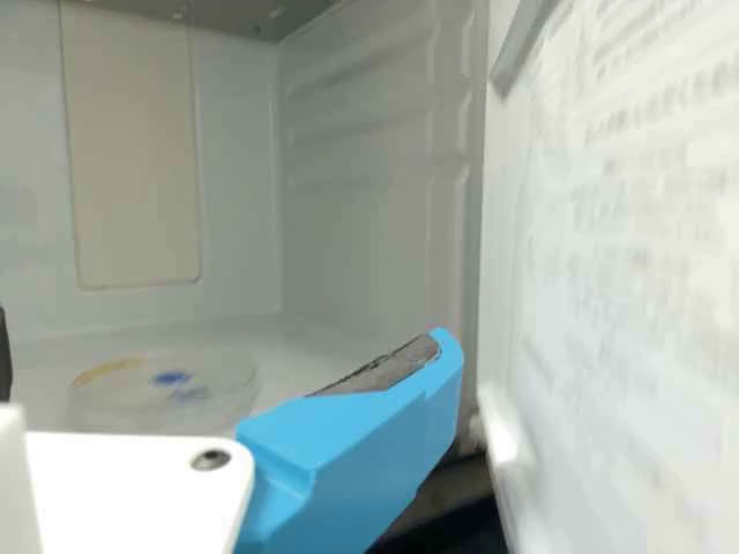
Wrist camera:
Operator: How far is the spot at pixel x=166, y=312 from the spot at pixel x=96, y=73 in cm?
Robot: 19.8 centimeters
Operator: Give the depth of the spot at pixel x=450, y=292 relative to the camera. (Unit: cm)
Robot: 31.2 centimeters
Operator: Can you see whether the spot at pixel x=96, y=73 or the dish seen at x=168, y=387 is farther from the camera?
Robot: The spot at pixel x=96, y=73
Operator: From the camera, how far is the spot at pixel x=475, y=58 in cm?
Robot: 28.1 centimeters
Operator: How far does the camera sit from the spot at pixel x=37, y=259 in cm?
Robot: 38.9 centimeters
Operator: Based on this photo, what's the distance between the dish seen at x=168, y=387 and the spot at pixel x=260, y=212 in cm?
Robot: 24.3 centimeters
